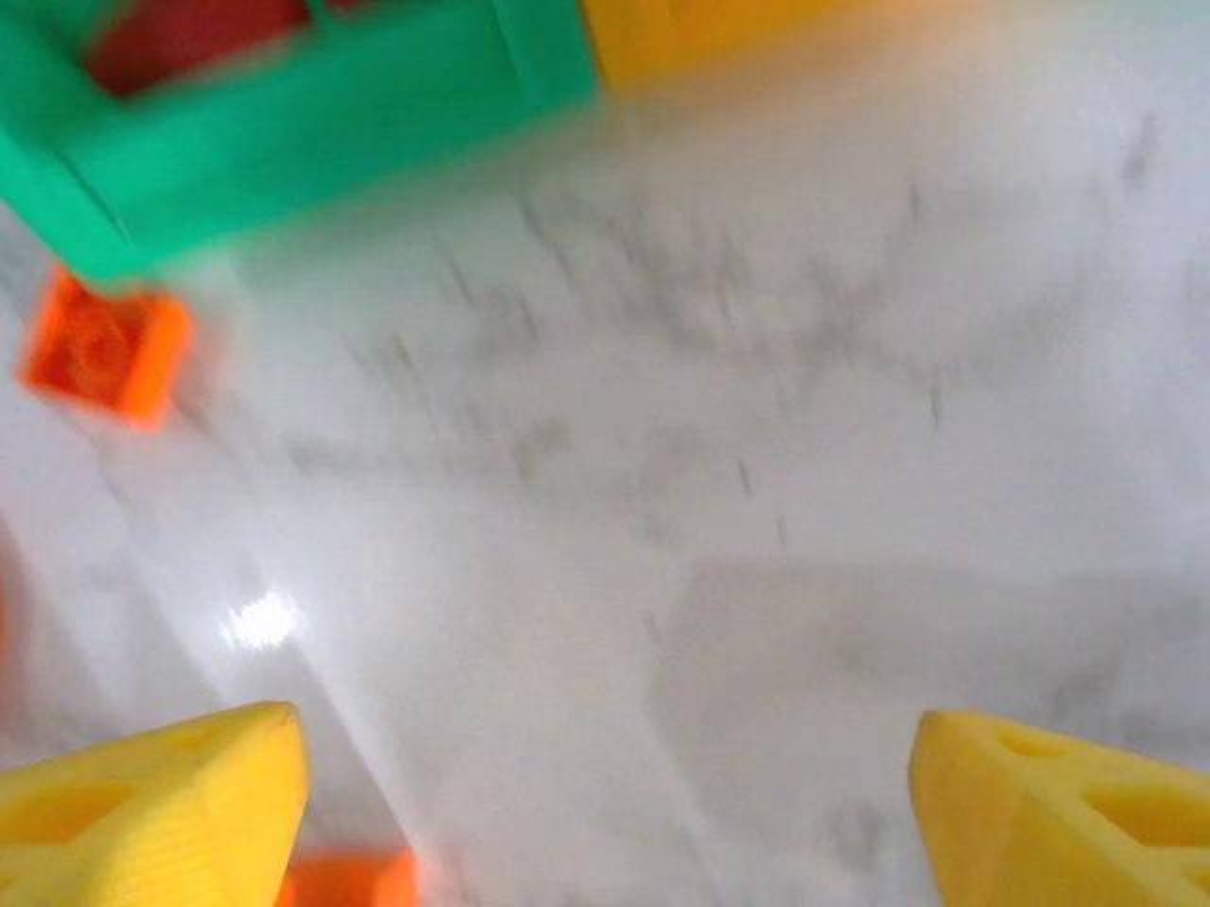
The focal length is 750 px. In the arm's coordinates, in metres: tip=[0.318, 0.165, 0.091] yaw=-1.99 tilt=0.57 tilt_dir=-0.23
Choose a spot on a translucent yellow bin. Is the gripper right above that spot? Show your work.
Translucent yellow bin: pixel (649, 38)
Where the gripper would land: (652, 662)
Offset right in the image ≈ 0.003 m
Offset up in the image ≈ 0.126 m
Image right, in the arm's axes = (cos(yaw), sin(yaw)) = (cos(-1.99), sin(-1.99)) = (-0.407, -0.913)
Image up, in the arm's axes = (-sin(yaw), cos(yaw)) = (0.913, -0.407)
Move = offset right × image right + offset up × image up = 0.003 × (-0.407, -0.913) + 0.126 × (0.913, -0.407) = (0.114, -0.054) m
New position = tip + move = (0.318, 0.165) + (0.114, -0.054) = (0.432, 0.111) m
Distance to move = √(0.114² + (-0.054)²) = 0.126 m
Lined up (within 0.02 m)? 0.126 ≥ 0.02, so no
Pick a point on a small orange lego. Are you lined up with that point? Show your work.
Small orange lego: pixel (337, 877)
Where the gripper would land: (652, 662)
Offset right in the image ≈ -0.071 m
Offset up in the image ≈ -0.048 m
Image right, in the arm's axes = (cos(yaw), sin(yaw)) = (cos(-1.99), sin(-1.99)) = (-0.407, -0.913)
Image up, in the arm's axes = (-sin(yaw), cos(yaw)) = (0.913, -0.407)
Move = offset right × image right + offset up × image up = -0.071 × (-0.407, -0.913) + (-0.048) × (0.913, -0.407) = (-0.015, 0.084) m
New position = tip + move = (0.318, 0.165) + (-0.015, 0.084) = (0.303, 0.249) m
Distance to move = √((-0.015)² + 0.084²) = 0.085 m
Lined up (within 0.02 m)? 0.085 ≥ 0.02, so no
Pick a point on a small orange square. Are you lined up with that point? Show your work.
Small orange square: pixel (106, 354)
Where the gripper would land: (652, 662)
Offset right in the image ≈ -0.131 m
Offset up in the image ≈ 0.072 m
Image right, in the arm's axes = (cos(yaw), sin(yaw)) = (cos(-1.99), sin(-1.99)) = (-0.407, -0.913)
Image up, in the arm's axes = (-sin(yaw), cos(yaw)) = (0.913, -0.407)
Move = offset right × image right + offset up × image up = -0.131 × (-0.407, -0.913) + 0.072 × (0.913, -0.407) = (0.119, 0.090) m
New position = tip + move = (0.318, 0.165) + (0.119, 0.090) = (0.437, 0.255) m
Distance to move = √(0.119² + 0.090²) = 0.149 m
Lined up (within 0.02 m)? 0.149 ≥ 0.02, so no
